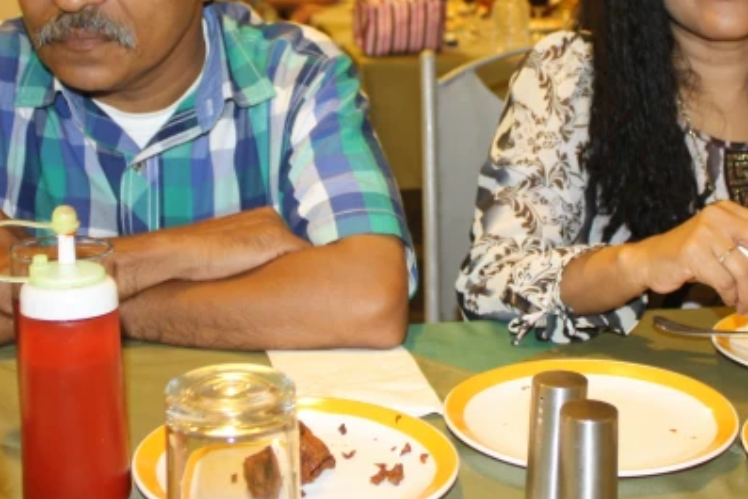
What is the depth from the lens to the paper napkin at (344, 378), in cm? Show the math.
Edge pixels: (269, 360), (434, 389)
True size across the view: about 18.3 cm
Size in the image = sqrt((434 - 269)^2 + (389 - 360)^2) = 168 px
Focal length: about 1170 px
Depth = focal length * true size / size in the image = 1170 * 18.3 / 168 = 127.4 cm
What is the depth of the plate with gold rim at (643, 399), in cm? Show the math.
Edge pixels: (444, 400), (740, 430)
True size across the view: about 29.5 cm
Size in the image = sqrt((740 - 444)^2 + (430 - 400)^2) = 298 px
Depth = focal length * true size / size in the image = 1170 * 29.5 / 298 = 115.8 cm
